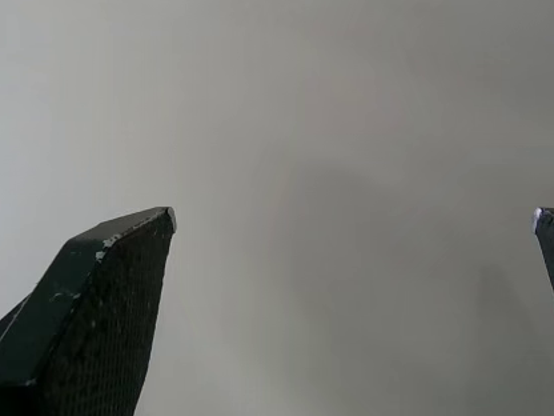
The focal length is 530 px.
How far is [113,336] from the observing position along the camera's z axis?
7.3 cm

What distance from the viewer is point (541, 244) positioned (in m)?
0.10

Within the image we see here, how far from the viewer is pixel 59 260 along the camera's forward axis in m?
0.07

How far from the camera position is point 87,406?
6.6 centimetres

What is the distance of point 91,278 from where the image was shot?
0.07 meters

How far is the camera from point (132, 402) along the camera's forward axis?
82 mm

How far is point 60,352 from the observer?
6.1cm

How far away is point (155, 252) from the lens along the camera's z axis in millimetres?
94

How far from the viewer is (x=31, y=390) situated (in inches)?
2.26
